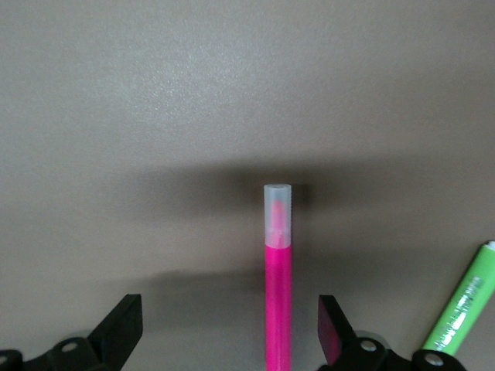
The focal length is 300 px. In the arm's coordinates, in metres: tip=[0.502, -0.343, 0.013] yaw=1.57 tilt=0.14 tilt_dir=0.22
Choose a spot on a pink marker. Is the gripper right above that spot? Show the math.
Pink marker: at (277, 294)
Where the gripper would land: (232, 283)
Offset right in the image ≈ 0.027 m
Offset up in the image ≈ -0.001 m
Image right, in the arm's axes = (cos(yaw), sin(yaw)) = (cos(1.57), sin(1.57)) = (0.001, 1.000)
Image up, in the arm's axes = (-sin(yaw), cos(yaw)) = (-1.000, 0.001)
Move = offset right × image right + offset up × image up = 0.027 × (0.001, 1.000) + (-0.001) × (-1.000, 0.001) = (0.001, 0.027) m
New position = tip + move = (0.502, -0.343) + (0.001, 0.027) = (0.503, -0.316) m
Length of the move = √(0.001² + 0.027²) = 0.027 m
Lined up (within 0.02 m)? 0.027 ≥ 0.02, so no
